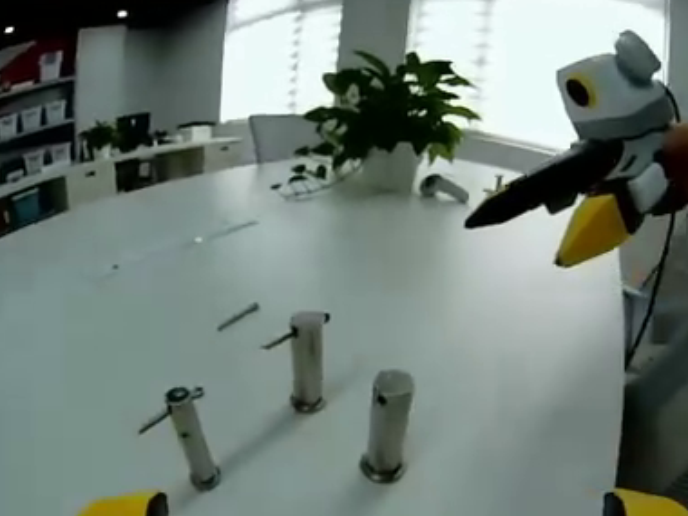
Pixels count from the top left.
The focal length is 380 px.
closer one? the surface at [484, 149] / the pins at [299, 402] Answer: pins at [299, 402]
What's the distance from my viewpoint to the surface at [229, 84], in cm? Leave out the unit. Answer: 402.3
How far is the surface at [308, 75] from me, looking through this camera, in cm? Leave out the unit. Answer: 330.4
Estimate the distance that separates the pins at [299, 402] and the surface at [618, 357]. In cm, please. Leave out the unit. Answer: 31.1
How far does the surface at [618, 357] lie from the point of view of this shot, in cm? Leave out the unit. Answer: 30.3
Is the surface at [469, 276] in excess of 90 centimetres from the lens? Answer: no
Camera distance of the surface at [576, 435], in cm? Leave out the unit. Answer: 21.2
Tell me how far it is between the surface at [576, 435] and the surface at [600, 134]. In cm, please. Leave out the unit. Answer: 22.2
